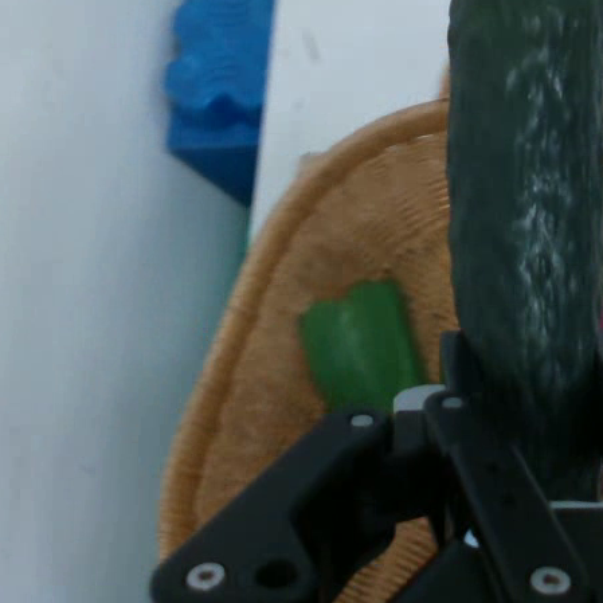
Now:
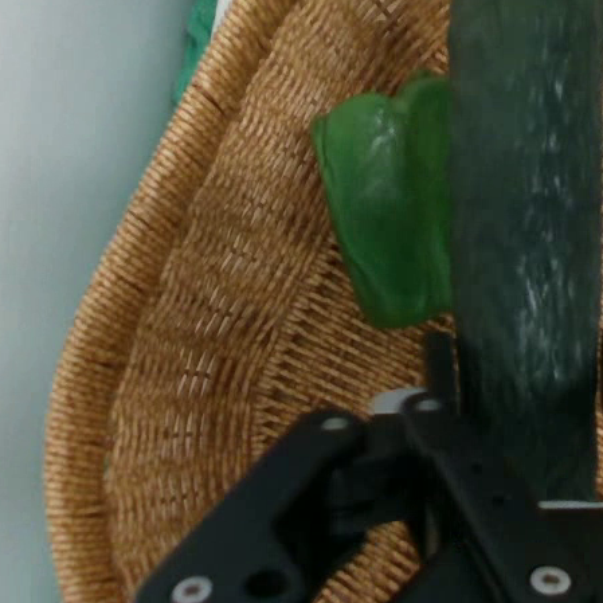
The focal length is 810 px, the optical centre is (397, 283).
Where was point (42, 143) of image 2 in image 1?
[141, 341]
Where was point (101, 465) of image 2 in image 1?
hidden
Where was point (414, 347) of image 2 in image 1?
hidden
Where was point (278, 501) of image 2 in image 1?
on the gripper
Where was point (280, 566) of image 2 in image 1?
on the gripper
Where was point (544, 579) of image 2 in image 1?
on the gripper
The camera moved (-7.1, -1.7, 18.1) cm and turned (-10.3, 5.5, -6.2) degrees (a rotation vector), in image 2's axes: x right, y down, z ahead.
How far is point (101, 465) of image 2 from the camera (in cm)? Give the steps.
Match in image 1: hidden, so can't triangulate
Depth ~ 29.9 cm
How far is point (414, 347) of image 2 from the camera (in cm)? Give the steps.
Match in image 1: hidden, so can't triangulate
Depth ~ 30.9 cm
